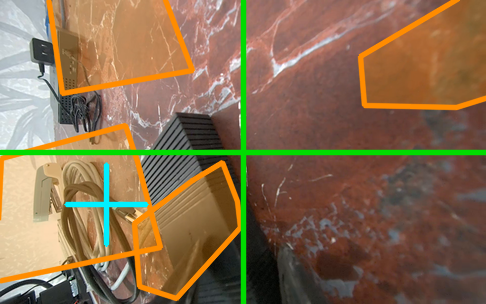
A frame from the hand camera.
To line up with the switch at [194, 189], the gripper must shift left.
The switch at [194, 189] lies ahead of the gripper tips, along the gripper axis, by 0.02 meters.
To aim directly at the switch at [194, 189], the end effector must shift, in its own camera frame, up.
